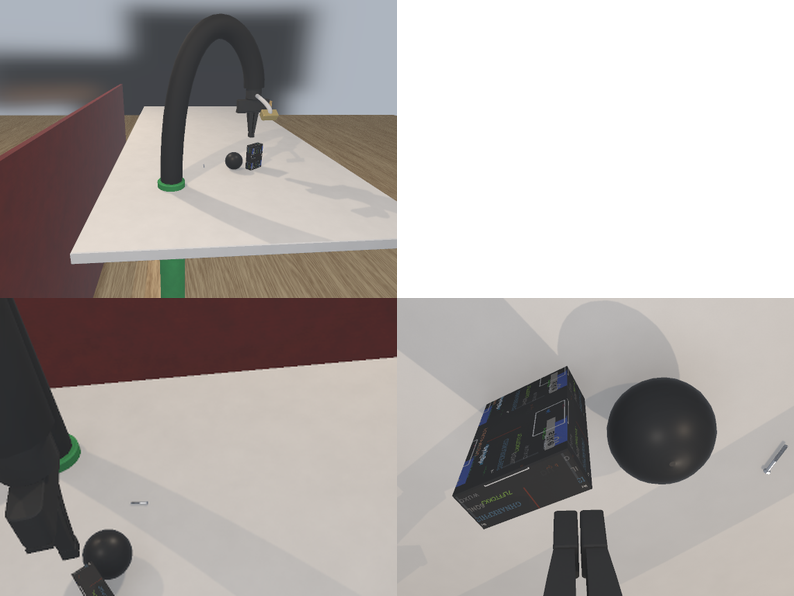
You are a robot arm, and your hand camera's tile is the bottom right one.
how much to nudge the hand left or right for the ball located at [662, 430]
4.7 cm right
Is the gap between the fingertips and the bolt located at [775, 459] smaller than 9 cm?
no
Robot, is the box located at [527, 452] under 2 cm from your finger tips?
no
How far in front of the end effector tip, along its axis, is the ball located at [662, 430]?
6.8 cm
